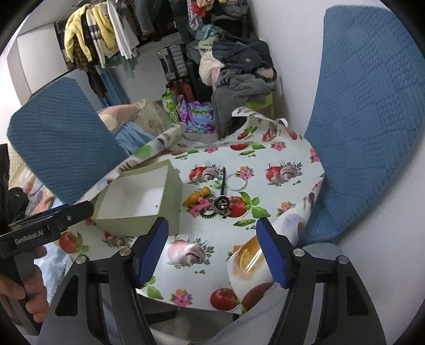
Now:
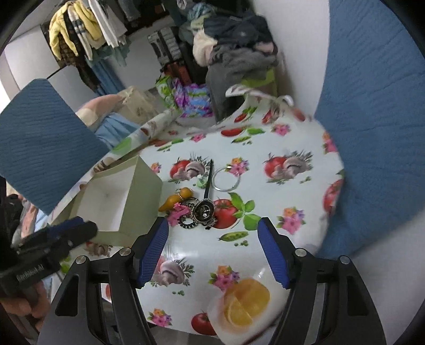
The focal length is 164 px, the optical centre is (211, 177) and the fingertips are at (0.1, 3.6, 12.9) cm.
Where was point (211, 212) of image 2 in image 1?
[228, 205]
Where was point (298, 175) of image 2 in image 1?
[291, 179]
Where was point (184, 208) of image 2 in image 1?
[206, 202]
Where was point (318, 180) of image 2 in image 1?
[306, 182]
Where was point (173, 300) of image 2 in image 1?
[195, 279]
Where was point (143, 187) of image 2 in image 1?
[172, 184]
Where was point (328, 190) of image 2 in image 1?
[314, 188]
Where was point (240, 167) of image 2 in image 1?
[247, 173]
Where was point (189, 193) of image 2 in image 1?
[208, 191]
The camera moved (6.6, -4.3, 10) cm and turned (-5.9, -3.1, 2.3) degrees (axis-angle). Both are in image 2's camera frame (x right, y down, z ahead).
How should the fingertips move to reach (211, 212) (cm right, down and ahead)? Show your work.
Match in image 1: (228, 205)
Lens distortion: small
With the camera's turn undone = (228, 205) rotated by (5.9, 3.1, -2.3) degrees = (238, 187)
Shift in x = 238 - 211 = 27 px
Pixels from centre = 238 - 211 = 27 px
Depth = (focal length × move right - pixels from centre × move ahead) / shift = (164 × 6.6 - 27 × 10) / 27 = (1082.4 - 270) / 27 = 812.4 / 27 = 30.1 cm
Right of the camera ≈ 0.1 cm
Down from the camera ≈ 6.6 cm
Offset = (right, down, depth) - fingertips = (0.1, 6.6, 30.1) - (0.1, 3.6, 12.9) = (0.0, 3.0, 17.2) cm
Between the fingers? no
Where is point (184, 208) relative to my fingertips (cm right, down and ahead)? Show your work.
Match in image 1: (206, 202)
Lens distortion: small
With the camera's turn undone = (206, 202) rotated by (5.9, 3.1, -2.3) degrees = (216, 185)
Shift in x = 216 - 184 = 32 px
Pixels from centre = 216 - 211 = 5 px
Depth = (focal length × move right - pixels from centre × move ahead) / shift = (164 × 6.6 - 5 × 10) / 32 = (1082.4 - 50) / 32 = 1032.4 / 32 = 32.3 cm
Right of the camera ≈ -5.3 cm
Down from the camera ≈ 6.4 cm
Offset = (right, down, depth) - fingertips = (-5.3, 6.4, 32.3) - (0.1, 3.6, 12.9) = (-5.4, 2.8, 19.4) cm
Between the fingers? no
